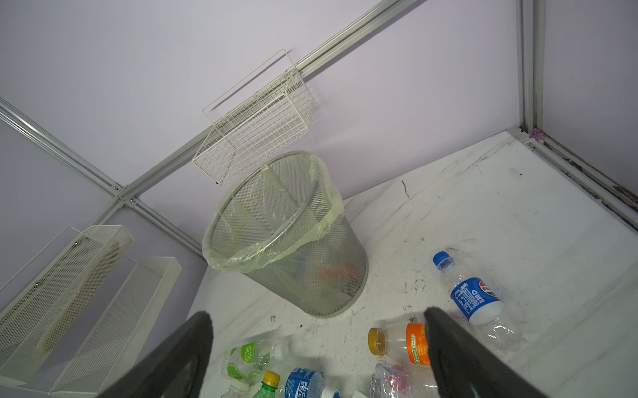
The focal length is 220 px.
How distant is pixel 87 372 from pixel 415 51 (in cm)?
107.1

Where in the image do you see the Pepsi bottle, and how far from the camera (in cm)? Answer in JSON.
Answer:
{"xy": [474, 299], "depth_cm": 33.9}

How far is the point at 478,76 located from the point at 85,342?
3.803 feet

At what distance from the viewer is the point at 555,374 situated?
0.963 feet

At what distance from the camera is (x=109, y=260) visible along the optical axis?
587 mm

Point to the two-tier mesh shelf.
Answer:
(86, 275)

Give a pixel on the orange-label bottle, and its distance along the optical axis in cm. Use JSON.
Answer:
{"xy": [411, 341], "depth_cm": 35.2}

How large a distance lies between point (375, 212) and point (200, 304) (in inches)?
26.99

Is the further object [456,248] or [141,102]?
[141,102]

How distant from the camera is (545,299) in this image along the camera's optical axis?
0.34 m

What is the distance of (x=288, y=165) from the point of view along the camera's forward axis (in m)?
0.51

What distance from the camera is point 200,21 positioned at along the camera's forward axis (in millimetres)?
472

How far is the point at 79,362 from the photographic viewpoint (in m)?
0.56

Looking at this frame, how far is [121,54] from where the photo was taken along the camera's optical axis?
20.43 inches

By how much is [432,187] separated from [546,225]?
0.22 m

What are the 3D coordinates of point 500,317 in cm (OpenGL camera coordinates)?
(28.7, -18.3, -34.8)

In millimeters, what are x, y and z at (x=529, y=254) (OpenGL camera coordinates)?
(371, -101, -388)

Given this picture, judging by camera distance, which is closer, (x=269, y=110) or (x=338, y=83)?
(x=338, y=83)

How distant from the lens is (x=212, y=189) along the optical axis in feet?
2.52
